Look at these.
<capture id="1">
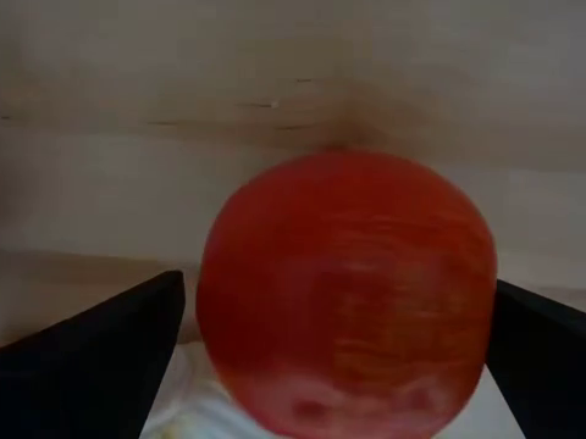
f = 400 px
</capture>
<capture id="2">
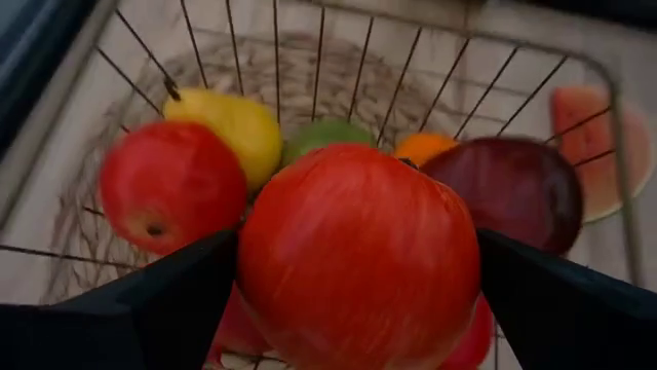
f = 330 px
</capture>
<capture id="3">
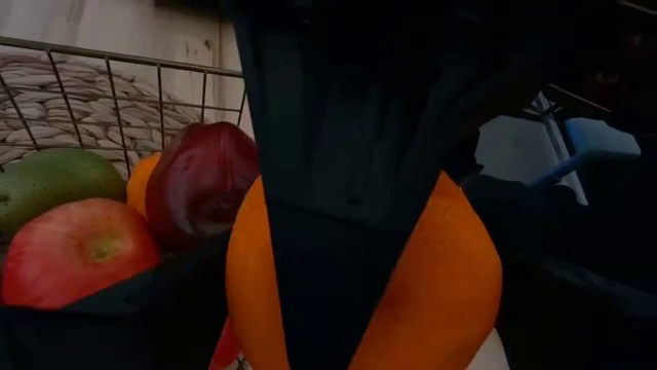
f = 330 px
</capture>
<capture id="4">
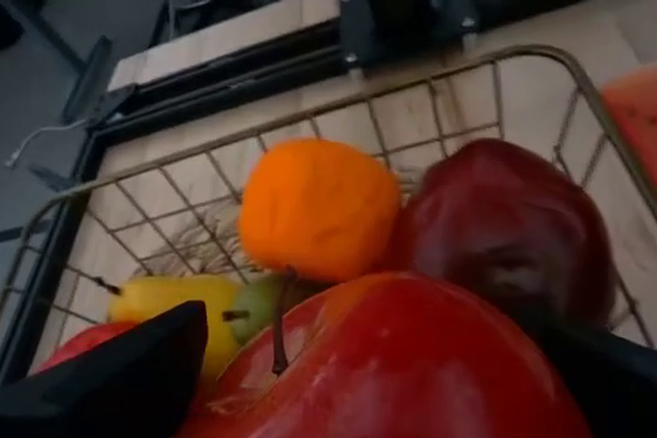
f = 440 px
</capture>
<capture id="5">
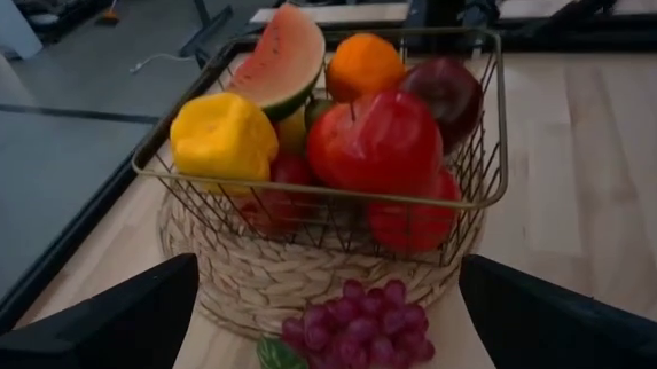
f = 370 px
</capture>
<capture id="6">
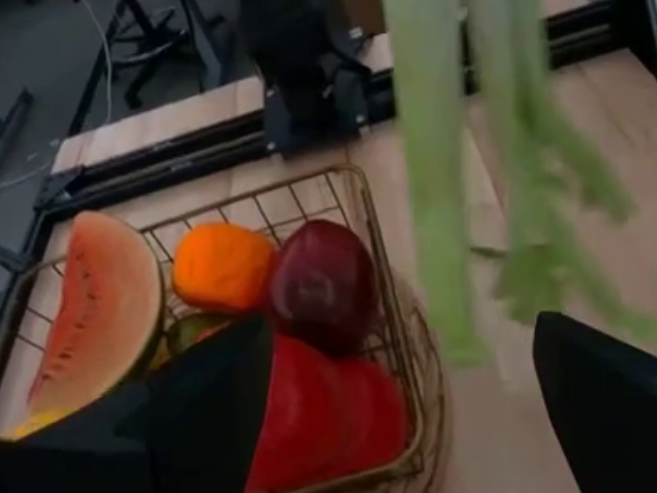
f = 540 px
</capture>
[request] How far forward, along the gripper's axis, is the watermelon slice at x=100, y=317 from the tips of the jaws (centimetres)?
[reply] 21.9
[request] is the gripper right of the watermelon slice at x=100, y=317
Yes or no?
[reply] Yes
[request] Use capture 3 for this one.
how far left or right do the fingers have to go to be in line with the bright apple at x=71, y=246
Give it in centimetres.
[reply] left: 14.7
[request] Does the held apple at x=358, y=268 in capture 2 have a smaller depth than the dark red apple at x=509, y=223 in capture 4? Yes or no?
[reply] Yes
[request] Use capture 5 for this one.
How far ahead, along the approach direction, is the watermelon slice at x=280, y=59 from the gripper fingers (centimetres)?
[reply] 27.4
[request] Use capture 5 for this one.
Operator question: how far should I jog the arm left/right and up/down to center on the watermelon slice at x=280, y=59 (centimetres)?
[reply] left: 3.2 and up: 6.8
